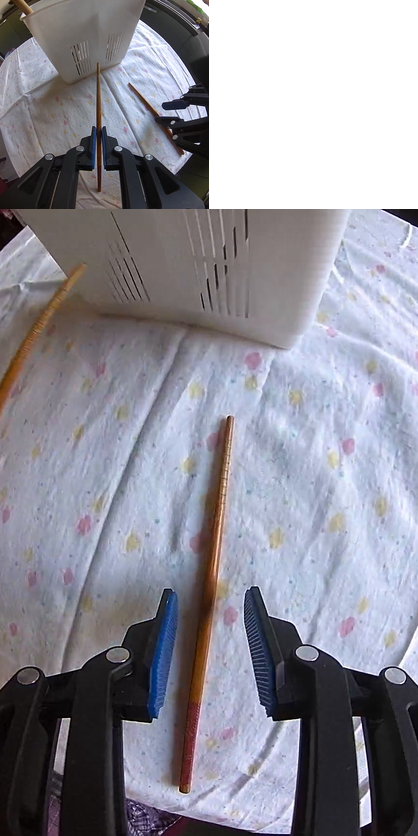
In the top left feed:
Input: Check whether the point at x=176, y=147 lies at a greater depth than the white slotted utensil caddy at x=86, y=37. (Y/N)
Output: Y
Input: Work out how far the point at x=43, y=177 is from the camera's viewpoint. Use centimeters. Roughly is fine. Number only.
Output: 4
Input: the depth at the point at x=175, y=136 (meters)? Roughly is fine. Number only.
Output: 0.10
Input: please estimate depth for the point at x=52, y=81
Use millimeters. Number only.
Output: 188
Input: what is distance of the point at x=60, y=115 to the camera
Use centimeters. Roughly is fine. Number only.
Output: 17
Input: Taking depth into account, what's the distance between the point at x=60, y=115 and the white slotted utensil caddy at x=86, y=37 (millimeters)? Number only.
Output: 142
